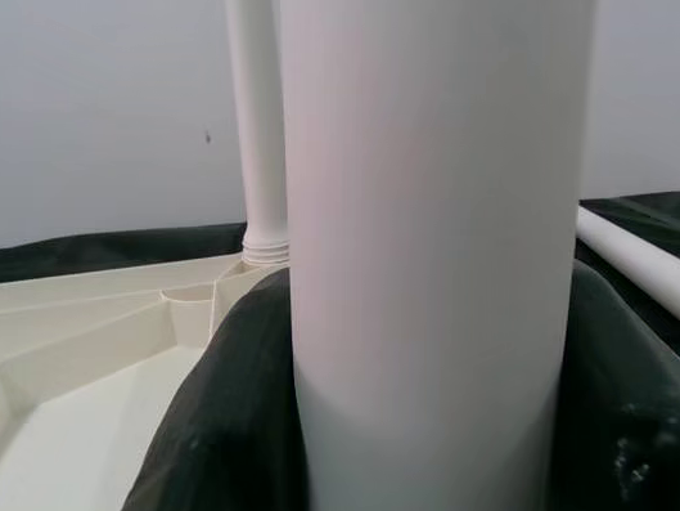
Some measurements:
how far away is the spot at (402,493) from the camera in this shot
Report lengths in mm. 62 mm
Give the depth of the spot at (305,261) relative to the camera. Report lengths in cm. 6.2 cm
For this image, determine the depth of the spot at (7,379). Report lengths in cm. 28.6 cm
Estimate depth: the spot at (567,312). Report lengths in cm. 6.5 cm
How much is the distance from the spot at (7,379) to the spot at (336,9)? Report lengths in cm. 30.5 cm
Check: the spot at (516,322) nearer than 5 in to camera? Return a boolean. True
